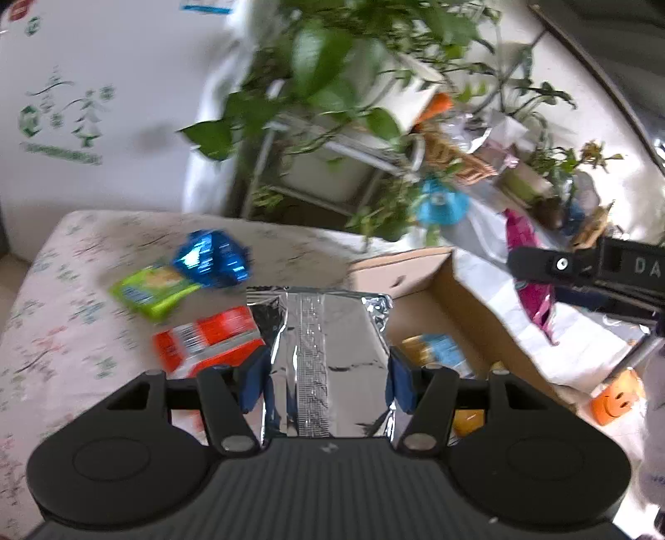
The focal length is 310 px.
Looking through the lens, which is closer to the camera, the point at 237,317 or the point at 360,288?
the point at 237,317

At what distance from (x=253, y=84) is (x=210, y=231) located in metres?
0.269

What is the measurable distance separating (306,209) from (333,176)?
0.749 feet

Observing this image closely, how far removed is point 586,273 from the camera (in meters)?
0.102

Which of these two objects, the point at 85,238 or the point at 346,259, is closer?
the point at 85,238

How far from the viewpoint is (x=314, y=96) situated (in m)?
0.273

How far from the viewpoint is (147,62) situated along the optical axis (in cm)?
25.4

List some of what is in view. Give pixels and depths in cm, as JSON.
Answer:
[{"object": "silver packet", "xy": [328, 353], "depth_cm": 12.4}]

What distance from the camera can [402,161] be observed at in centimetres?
42.2

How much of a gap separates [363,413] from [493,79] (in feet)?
2.869

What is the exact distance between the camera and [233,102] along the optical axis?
14.07 inches

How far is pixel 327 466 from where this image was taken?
5.3cm

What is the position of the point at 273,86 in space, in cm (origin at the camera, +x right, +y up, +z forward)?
(-8.2, 28.2, 38.7)

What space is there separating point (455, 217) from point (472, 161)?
0.400ft

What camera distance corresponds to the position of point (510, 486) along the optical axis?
0.041m

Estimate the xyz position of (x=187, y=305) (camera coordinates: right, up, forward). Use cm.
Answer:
(-14.5, -2.7, 29.3)

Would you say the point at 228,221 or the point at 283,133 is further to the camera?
the point at 228,221

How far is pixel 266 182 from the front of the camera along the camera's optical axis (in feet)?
2.177
